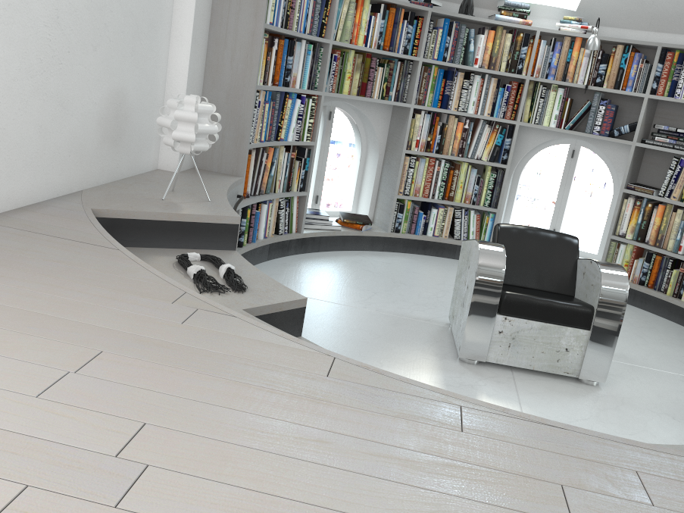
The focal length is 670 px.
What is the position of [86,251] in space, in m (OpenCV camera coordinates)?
(-0.90, -0.02, 2.37)

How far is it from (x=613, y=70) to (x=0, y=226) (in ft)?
15.5

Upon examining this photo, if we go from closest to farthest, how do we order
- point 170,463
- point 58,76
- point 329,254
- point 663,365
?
point 170,463 → point 58,76 → point 663,365 → point 329,254

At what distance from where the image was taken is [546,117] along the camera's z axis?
567 centimetres

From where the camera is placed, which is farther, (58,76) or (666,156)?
(666,156)

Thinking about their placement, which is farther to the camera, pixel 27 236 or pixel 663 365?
pixel 663 365

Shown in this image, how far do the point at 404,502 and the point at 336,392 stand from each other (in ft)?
1.38

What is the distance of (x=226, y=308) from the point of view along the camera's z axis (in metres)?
2.07

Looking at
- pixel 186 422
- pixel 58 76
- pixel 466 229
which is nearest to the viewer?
pixel 186 422

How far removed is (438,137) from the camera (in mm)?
5722

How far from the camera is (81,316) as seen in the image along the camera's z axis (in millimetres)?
1837

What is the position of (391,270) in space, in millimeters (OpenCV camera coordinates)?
(395, 113, 5324)

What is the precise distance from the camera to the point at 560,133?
234 inches

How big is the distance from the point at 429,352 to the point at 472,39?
2948mm

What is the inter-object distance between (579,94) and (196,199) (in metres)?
3.81

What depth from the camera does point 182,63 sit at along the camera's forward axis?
3933mm

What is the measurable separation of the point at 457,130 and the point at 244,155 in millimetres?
2216

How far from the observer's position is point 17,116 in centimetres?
263

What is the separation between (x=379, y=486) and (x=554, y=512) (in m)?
0.34

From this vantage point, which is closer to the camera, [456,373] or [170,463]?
[170,463]

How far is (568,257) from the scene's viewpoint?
408 centimetres

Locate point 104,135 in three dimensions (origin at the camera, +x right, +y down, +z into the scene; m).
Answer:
(-1.20, -0.61, 3.36)

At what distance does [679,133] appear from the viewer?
204 inches
